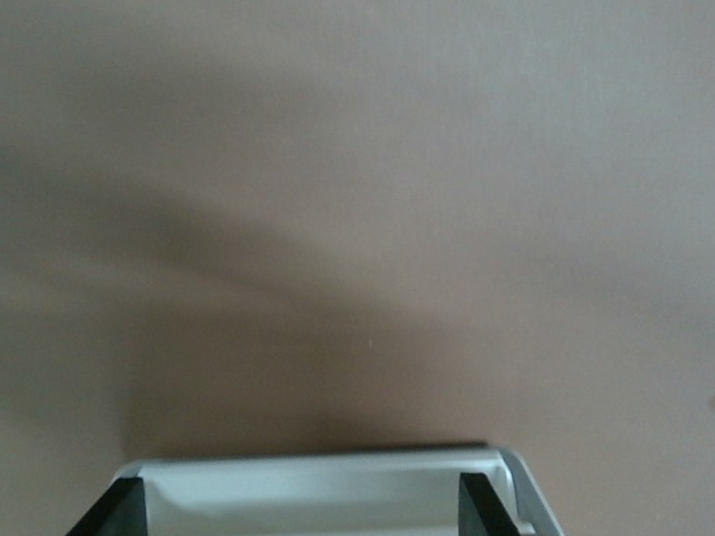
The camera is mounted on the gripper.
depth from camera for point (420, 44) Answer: 28.0 cm
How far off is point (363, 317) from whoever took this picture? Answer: 33.6 cm
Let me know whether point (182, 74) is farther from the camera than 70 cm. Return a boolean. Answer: False
